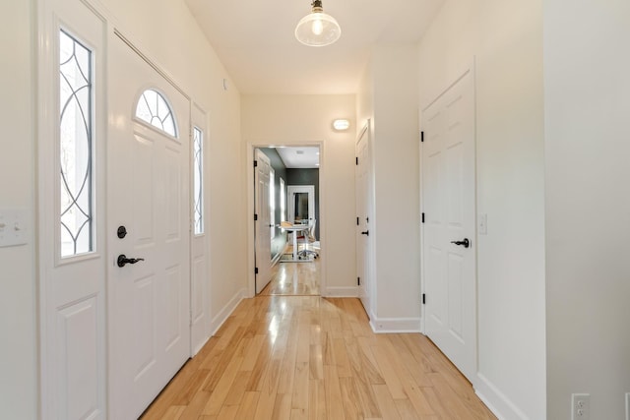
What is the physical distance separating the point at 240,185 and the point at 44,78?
2866mm

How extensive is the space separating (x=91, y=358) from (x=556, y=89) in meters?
2.37

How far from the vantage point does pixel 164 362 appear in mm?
1896

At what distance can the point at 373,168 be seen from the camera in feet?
9.41

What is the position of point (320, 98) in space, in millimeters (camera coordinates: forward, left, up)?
(3959, -73, 1503)

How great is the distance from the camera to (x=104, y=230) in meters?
1.38

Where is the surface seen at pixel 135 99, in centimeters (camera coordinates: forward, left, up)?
(162, 99, 61)

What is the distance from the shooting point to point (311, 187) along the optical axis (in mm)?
9766

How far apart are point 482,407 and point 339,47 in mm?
3082

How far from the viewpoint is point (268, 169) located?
4.80 meters

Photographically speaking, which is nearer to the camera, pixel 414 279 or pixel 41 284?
pixel 41 284

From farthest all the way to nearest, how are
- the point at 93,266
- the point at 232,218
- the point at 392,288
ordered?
the point at 232,218 > the point at 392,288 > the point at 93,266

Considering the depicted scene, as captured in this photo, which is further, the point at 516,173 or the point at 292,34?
the point at 292,34

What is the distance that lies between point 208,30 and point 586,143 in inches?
111

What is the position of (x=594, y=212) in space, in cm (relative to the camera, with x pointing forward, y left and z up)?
(128, -122, -1)

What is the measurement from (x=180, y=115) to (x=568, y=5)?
2300 millimetres

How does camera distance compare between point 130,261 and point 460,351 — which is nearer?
point 130,261

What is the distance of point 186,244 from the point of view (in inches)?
88.4

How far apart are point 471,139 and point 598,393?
4.71 feet

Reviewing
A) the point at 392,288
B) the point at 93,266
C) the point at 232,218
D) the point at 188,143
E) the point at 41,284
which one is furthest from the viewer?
the point at 232,218

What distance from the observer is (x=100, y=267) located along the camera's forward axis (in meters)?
1.36

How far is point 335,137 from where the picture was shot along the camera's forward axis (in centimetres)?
394

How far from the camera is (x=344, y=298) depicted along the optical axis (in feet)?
12.6
